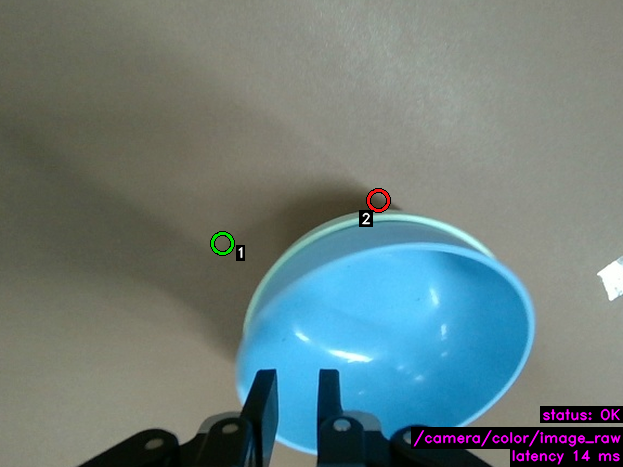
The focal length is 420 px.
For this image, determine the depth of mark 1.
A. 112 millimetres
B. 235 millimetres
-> B. 235 millimetres
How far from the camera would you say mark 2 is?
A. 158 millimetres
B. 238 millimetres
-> B. 238 millimetres
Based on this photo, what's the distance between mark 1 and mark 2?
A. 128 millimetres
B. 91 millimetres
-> B. 91 millimetres
